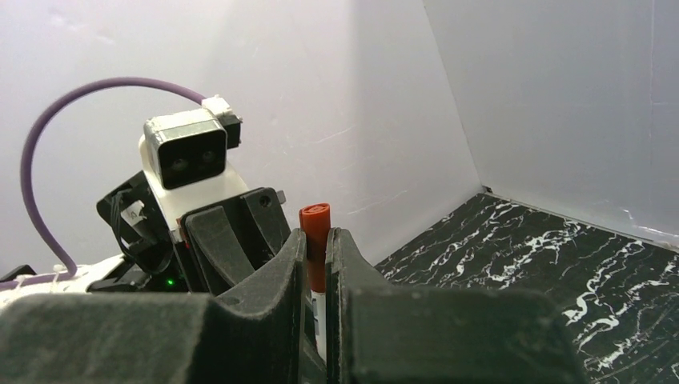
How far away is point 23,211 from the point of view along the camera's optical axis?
23.90 inches

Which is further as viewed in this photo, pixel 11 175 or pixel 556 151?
pixel 556 151

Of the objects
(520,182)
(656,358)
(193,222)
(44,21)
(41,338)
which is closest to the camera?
(41,338)

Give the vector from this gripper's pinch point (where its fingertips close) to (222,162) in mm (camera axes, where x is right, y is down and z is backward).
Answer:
(-69, -39, -80)

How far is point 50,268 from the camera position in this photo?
0.642 meters

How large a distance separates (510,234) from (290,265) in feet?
2.449

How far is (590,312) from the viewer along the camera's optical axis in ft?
1.712

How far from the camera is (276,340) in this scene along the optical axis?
0.202 ft

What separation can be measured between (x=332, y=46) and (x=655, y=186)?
0.629 metres

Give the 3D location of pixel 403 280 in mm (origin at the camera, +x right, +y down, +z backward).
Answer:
(139, 186, -761)

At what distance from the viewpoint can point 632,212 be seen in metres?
0.609

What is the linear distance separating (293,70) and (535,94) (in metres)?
0.479

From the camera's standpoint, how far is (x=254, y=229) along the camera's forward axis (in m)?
0.221

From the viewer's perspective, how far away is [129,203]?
0.877 feet

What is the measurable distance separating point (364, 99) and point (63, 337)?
787 mm

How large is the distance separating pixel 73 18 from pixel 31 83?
0.128 meters

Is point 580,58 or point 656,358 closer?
point 656,358

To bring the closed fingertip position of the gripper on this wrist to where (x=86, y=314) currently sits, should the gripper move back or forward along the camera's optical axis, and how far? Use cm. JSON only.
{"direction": "back", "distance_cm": 11.7}

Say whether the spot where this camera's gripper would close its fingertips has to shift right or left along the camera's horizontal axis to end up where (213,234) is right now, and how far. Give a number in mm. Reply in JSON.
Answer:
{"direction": "left", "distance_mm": 66}

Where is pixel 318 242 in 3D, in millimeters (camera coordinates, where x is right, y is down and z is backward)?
(-9, 19, -140)

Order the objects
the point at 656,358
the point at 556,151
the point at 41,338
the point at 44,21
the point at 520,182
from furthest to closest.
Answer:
the point at 520,182 > the point at 556,151 > the point at 44,21 > the point at 656,358 > the point at 41,338

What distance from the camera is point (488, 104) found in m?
0.783

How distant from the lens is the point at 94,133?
61.5 cm

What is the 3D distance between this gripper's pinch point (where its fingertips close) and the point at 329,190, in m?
0.651

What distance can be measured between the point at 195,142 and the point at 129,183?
99 millimetres

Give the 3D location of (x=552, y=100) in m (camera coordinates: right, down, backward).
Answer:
(0.395, -0.178, -0.642)

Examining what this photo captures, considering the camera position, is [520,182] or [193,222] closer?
[193,222]
